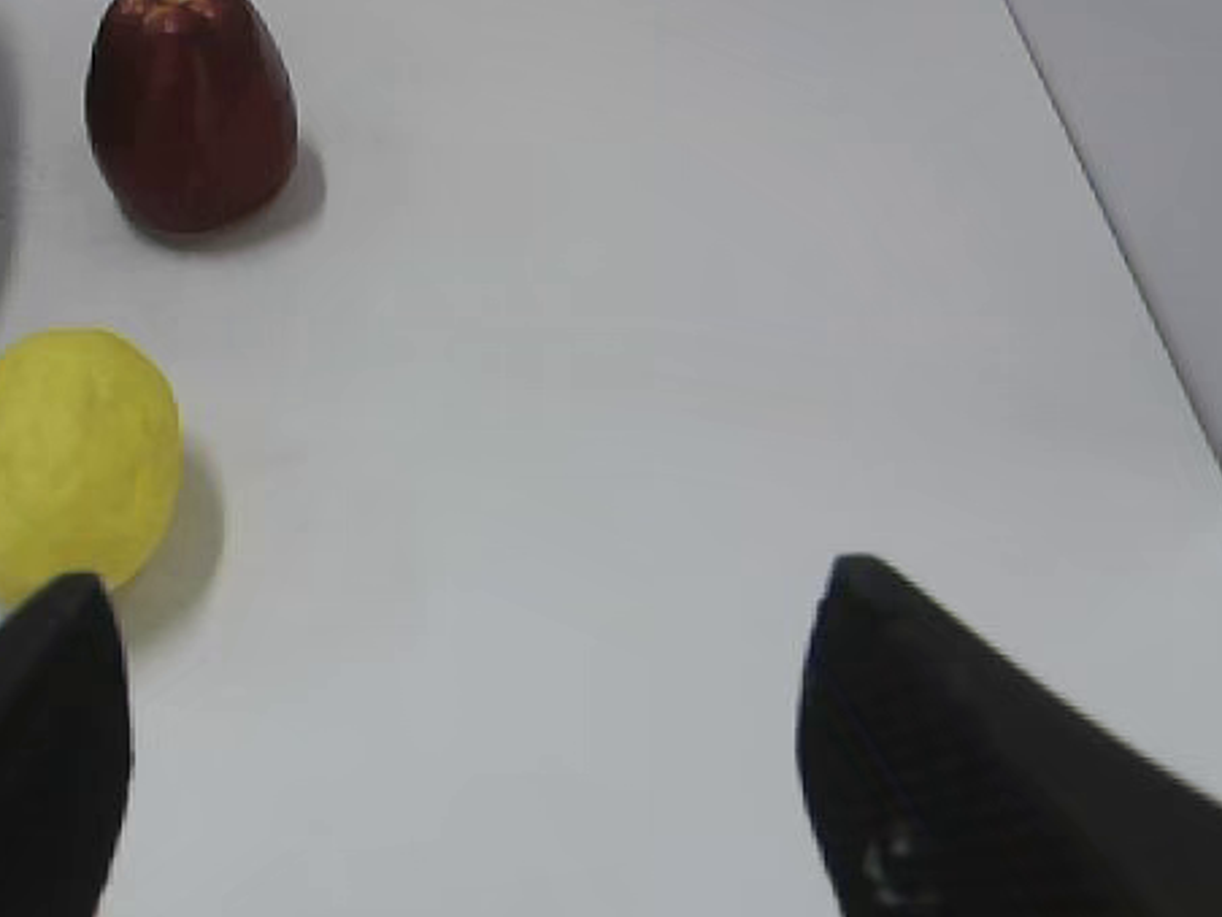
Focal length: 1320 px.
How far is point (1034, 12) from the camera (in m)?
0.56
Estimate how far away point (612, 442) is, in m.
0.42
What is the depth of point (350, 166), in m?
0.48
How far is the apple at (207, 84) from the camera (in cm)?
43.1
